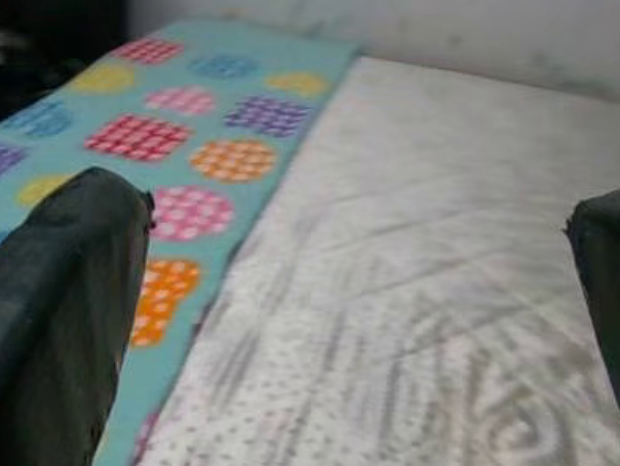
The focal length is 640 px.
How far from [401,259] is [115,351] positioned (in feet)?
2.269

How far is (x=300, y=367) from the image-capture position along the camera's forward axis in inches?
24.05

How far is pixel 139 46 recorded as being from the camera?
123.1 cm

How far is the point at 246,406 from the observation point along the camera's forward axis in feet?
1.861

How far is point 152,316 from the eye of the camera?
637mm

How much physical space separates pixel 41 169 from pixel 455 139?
640mm

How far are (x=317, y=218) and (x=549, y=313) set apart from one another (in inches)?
11.58

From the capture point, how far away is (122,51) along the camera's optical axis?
119.9 centimetres

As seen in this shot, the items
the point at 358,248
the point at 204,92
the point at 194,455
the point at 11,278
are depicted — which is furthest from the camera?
the point at 204,92

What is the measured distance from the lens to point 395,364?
0.625 metres

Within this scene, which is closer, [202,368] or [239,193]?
[202,368]

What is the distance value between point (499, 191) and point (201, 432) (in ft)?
1.890

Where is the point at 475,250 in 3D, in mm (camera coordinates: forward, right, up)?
(800, 205, -21)

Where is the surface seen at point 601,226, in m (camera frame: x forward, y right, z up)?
(0.096, 0.044, 0.001)

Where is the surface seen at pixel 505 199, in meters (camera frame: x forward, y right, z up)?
(0.914, 0.279, 0.048)

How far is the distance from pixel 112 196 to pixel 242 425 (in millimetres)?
491

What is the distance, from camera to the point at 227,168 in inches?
35.27

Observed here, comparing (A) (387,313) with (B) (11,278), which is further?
(A) (387,313)

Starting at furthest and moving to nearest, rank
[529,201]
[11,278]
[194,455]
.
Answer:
[529,201]
[194,455]
[11,278]

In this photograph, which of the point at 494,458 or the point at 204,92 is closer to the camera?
the point at 494,458

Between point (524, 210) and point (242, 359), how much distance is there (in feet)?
1.584

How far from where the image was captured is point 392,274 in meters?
0.742

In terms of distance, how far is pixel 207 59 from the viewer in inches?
47.84
